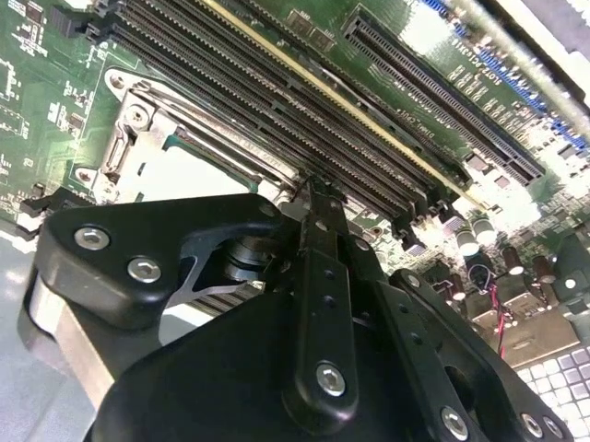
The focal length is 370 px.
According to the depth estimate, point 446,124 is 13.4 centimeters from the camera.
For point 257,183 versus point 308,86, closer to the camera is point 308,86.
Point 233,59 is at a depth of 12.6 centimeters.
